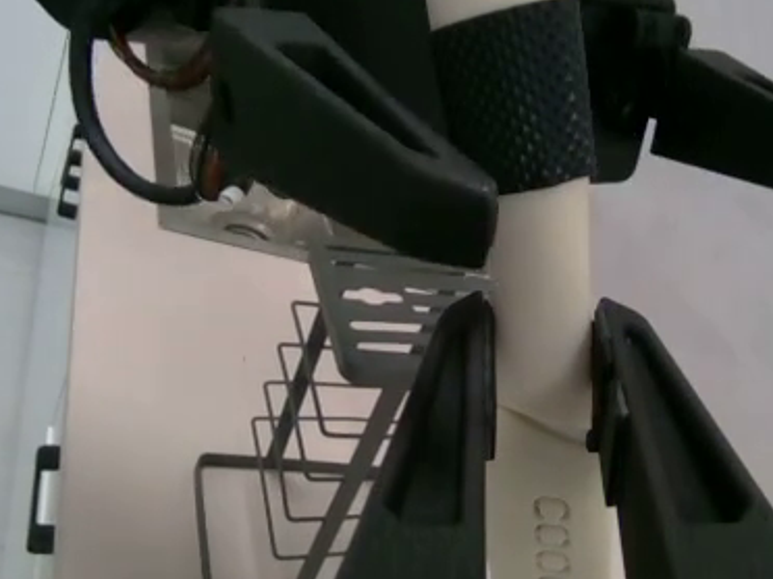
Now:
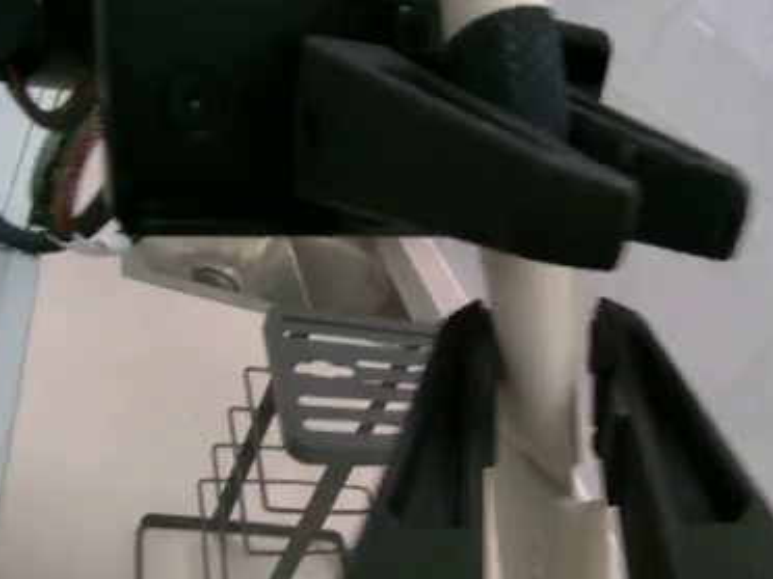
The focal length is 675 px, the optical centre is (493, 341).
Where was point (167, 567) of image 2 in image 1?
[226, 504]
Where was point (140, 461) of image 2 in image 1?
[192, 405]
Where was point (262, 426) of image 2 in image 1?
[313, 359]
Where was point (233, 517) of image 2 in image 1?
[289, 452]
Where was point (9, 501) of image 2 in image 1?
[72, 446]
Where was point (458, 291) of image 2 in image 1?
hidden
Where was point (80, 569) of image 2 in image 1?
[144, 506]
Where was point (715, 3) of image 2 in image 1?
out of view
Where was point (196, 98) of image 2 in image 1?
moved
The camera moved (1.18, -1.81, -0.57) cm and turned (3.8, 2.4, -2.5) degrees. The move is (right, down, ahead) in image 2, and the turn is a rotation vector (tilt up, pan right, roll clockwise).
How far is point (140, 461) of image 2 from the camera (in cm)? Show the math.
Match in image 1: (192, 405)
Lens distortion: small
Without the rotation = (192, 405) rotated by (-3.8, -2.4, 2.5) degrees = (151, 438)
Shift in y = 438 - 461 = -23 px
Pixels from centre = 438 - 341 = 97 px
Depth = (focal length * move down - pixels from centre * move ahead) / shift = (675 * (-1.81) - 97 * (-0.57)) / (-23) = (-1221.75 - (-55.29)) / (-23) = -1166.46 / (-23) = 50.7 cm
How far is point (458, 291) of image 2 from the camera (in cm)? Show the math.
Match in image 1: hidden, so can't triangulate
Depth by eye: about 101.8 cm
